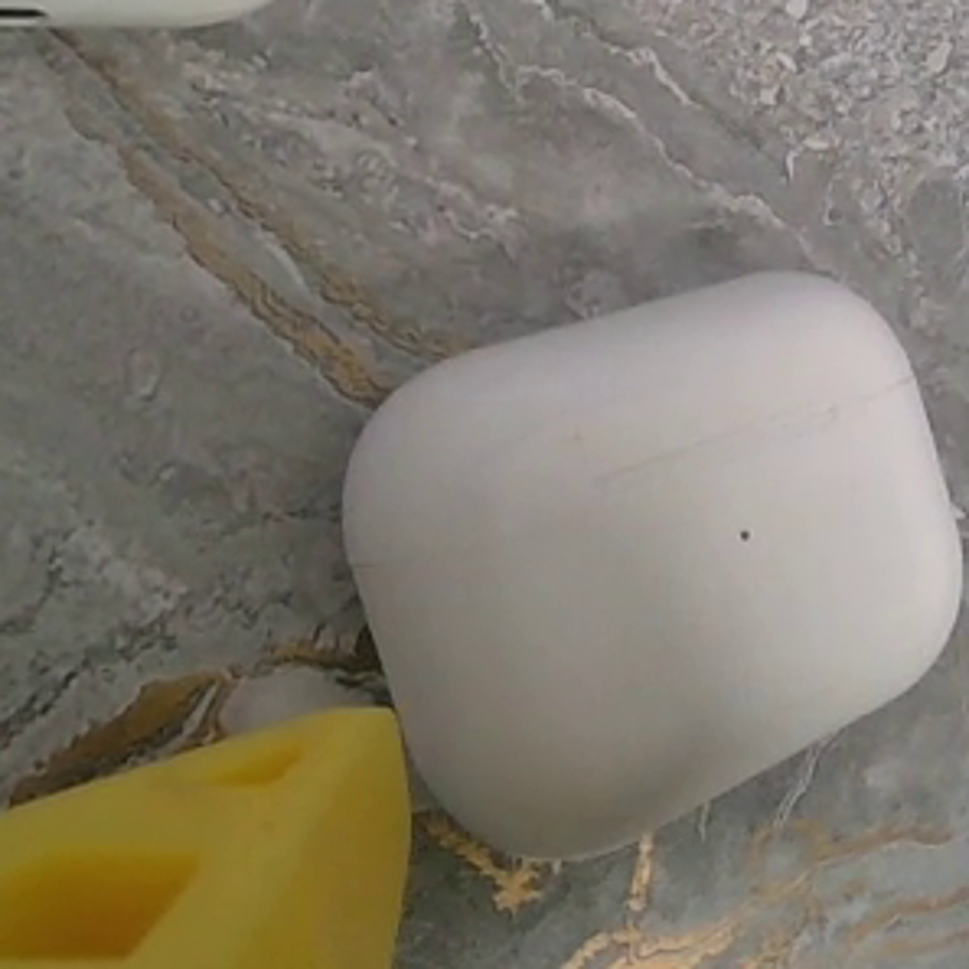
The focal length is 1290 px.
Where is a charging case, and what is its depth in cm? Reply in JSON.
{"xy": [650, 539], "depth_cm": 10.9}
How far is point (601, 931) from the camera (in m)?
0.12
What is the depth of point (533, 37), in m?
0.14
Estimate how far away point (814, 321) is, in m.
0.12
